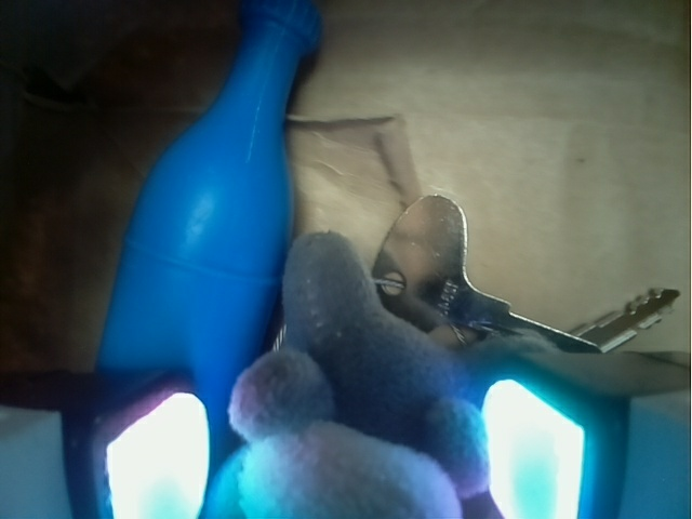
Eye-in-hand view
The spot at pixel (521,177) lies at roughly 7.9 centimetres from the camera.
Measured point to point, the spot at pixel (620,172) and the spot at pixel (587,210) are 1.2 centimetres apart.
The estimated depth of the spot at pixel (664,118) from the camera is 7.2 centimetres.
